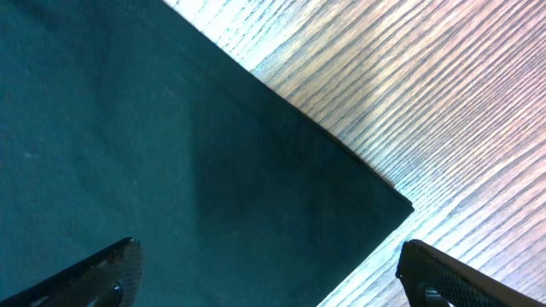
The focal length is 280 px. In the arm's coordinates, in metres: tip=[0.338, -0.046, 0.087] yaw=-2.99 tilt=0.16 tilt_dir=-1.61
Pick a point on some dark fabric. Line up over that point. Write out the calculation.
Dark fabric: at (159, 153)
Going straight down, the gripper lands at: (266, 166)
Gap right in the image ≈ -0.070 m
Gap up in the image ≈ 0.009 m
Image right, in the arm's axes = (cos(yaw), sin(yaw)) = (cos(-2.99), sin(-2.99)) = (-0.989, -0.151)
Image up, in the arm's axes = (-sin(yaw), cos(yaw)) = (0.151, -0.989)
Move = gap right × image right + gap up × image up = -0.070 × (-0.989, -0.151) + 0.009 × (0.151, -0.989) = (0.071, 0.002) m
Goal = tip + move = (0.338, -0.046) + (0.071, 0.002) = (0.409, -0.044) m
Length of the move = √(0.071² + 0.002²) = 0.071 m
Lined up before moving (within 0.02 m)? 0.071 ≥ 0.02, so no
